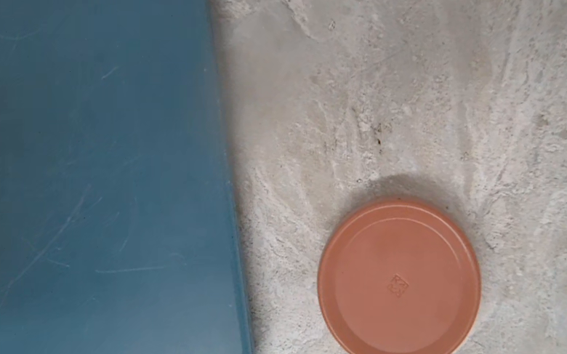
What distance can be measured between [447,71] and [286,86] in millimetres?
86

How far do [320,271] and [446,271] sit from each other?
6.3cm

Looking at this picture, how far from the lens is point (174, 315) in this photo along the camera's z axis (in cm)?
27.8

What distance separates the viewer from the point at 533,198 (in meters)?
0.238

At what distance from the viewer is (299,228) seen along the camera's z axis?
26.7 centimetres

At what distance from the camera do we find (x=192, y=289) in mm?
276

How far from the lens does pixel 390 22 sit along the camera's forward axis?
25.6cm

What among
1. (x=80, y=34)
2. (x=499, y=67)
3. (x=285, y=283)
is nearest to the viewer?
(x=499, y=67)

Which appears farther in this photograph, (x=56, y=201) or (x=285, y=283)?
(x=56, y=201)

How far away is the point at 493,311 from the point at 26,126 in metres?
0.274

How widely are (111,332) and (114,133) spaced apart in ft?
0.337

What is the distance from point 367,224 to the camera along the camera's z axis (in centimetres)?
24.2

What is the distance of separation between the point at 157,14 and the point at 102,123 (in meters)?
0.063

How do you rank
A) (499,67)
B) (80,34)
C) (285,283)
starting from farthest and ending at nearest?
(80,34) > (285,283) > (499,67)

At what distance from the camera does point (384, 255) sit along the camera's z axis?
240mm

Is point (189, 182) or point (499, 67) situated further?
point (189, 182)

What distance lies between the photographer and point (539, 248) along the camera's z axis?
237 mm

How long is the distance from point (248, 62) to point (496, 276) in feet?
0.560

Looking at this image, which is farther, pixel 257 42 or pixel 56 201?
pixel 56 201

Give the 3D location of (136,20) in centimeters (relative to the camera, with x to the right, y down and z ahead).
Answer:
(-7.8, -7.9, 28.6)

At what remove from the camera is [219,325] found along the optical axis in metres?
0.272

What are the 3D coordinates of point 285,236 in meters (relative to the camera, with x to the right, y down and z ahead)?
(0.003, 0.031, 0.269)

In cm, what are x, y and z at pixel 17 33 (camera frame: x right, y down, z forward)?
(-14.5, -7.4, 30.1)
